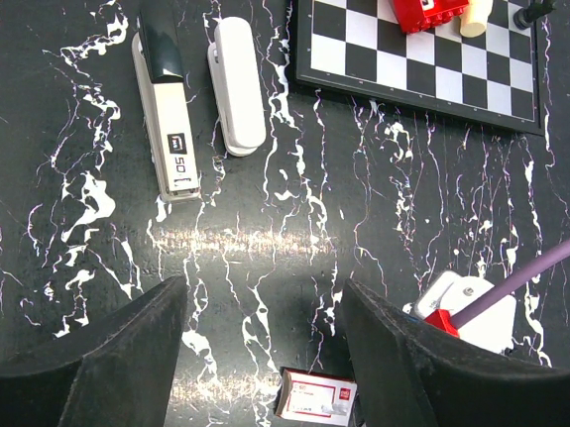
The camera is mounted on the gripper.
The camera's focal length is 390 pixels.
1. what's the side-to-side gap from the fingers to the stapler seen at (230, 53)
I'd say 1.2 inches left.
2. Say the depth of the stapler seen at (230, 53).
The camera is 12.3 inches from the stapler seen at (230, 53).
